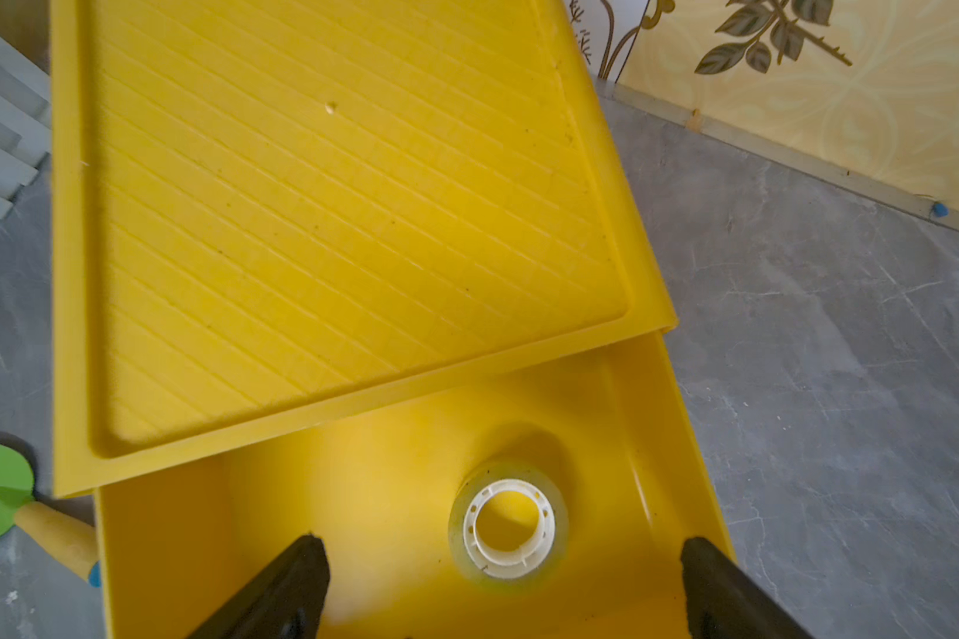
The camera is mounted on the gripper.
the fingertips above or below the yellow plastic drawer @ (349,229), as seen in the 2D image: below
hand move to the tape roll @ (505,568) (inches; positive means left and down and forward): [+0, +2, +1]
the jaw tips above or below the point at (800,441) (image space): below
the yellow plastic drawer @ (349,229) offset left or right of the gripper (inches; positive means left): +2
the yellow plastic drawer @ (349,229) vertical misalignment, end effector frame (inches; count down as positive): -2
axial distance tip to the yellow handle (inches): 5
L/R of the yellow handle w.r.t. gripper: left
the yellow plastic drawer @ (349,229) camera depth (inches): 5
